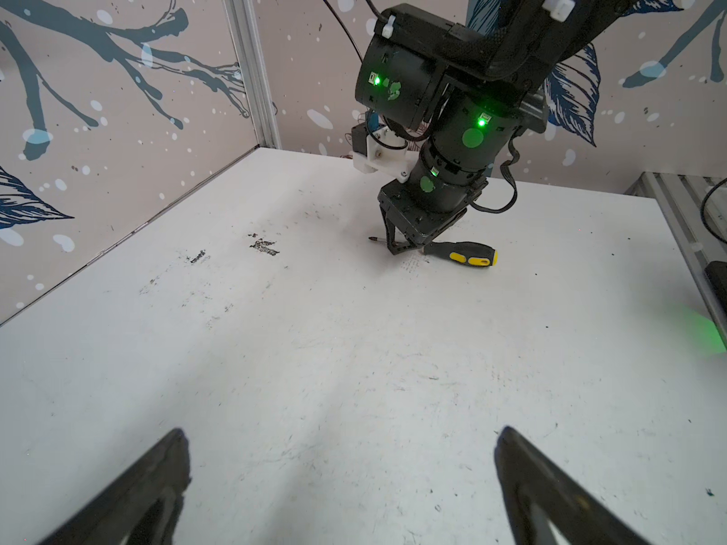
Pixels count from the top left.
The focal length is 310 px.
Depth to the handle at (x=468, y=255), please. 36.9 cm
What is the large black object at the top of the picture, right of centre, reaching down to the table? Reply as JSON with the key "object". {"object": "robot arm"}
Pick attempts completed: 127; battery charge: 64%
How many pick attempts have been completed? 127 pick attempts
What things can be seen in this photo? A black robot arm with green lights, a screwdriver, a white table, patterned walls with branches and leaves, and two dark gripper fingers.
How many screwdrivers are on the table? one screwdriver
